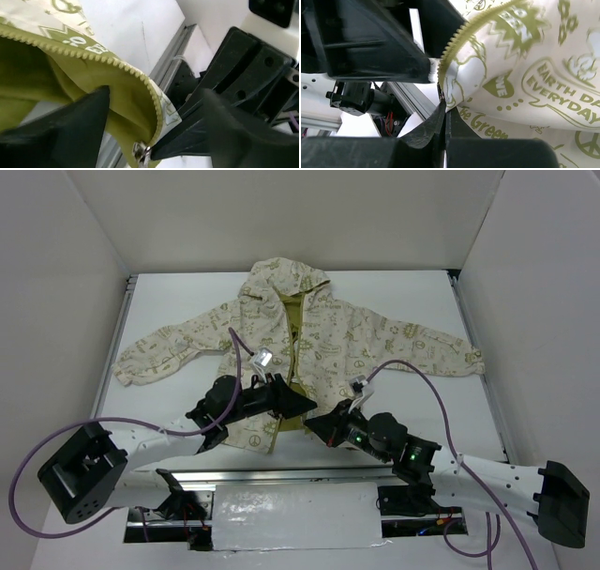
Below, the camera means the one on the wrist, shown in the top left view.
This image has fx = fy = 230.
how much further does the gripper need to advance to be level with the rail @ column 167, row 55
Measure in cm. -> roughly 29.1 cm
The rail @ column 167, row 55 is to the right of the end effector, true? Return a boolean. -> true
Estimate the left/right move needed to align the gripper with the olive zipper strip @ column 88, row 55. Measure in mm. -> left: 32 mm
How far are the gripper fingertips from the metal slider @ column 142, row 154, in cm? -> roughly 5.1 cm
